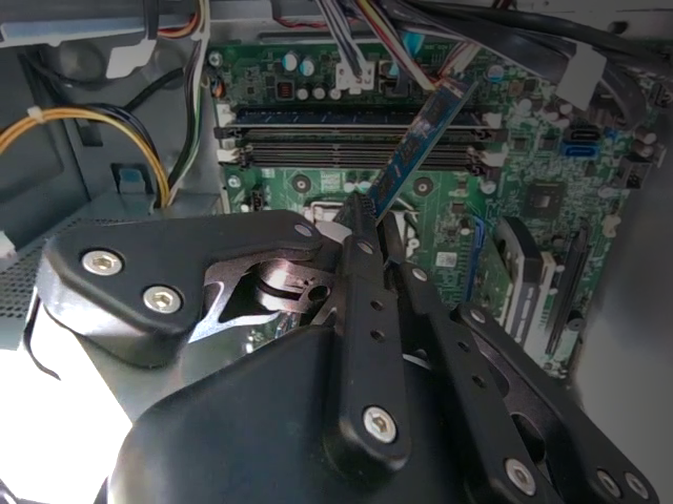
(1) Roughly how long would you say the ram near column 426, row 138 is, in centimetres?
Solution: 5.5
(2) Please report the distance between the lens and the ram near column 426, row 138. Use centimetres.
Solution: 15.6
